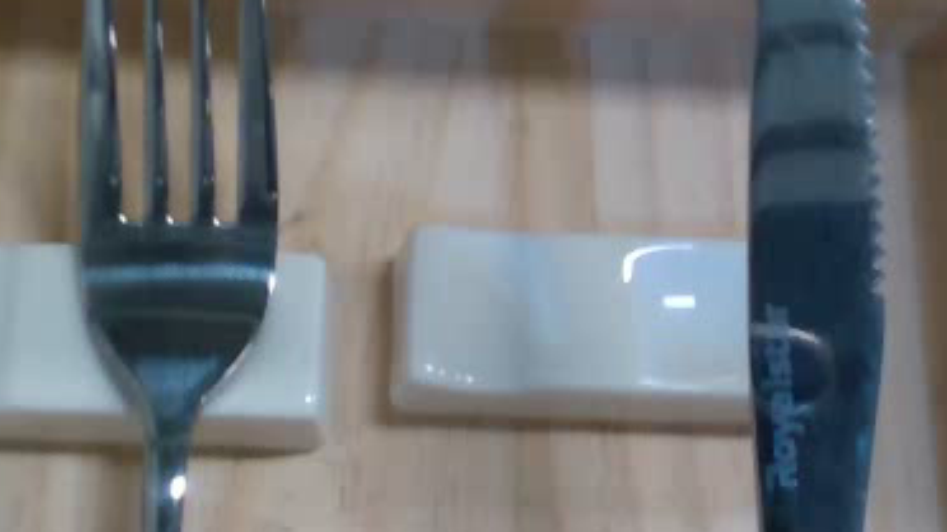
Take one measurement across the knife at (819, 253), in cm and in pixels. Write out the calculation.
Real span ≈ 1.5 cm
Opposite edges: (749, 253), (879, 253)
Span in pixels = 879 - 749 = 130 px
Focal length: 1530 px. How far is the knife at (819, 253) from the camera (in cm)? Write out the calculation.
Depth = focal length · real span / span in pixels = 1530 · 1.5 / 130 = 17.7 cm
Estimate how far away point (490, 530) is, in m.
0.273
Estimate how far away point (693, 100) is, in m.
0.304
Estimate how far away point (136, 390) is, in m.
0.250
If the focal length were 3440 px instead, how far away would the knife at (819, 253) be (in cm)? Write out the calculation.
Depth = focal length · real span / span in pixels = 3440 · 1.5 / 130 = 39.7 cm
